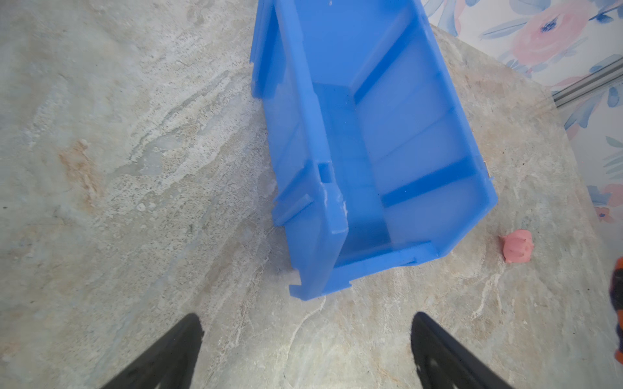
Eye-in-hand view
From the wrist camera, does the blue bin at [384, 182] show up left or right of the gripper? right
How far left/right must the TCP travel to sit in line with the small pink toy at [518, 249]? right by 0.312 m
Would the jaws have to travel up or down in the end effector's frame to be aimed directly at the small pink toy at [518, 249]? down
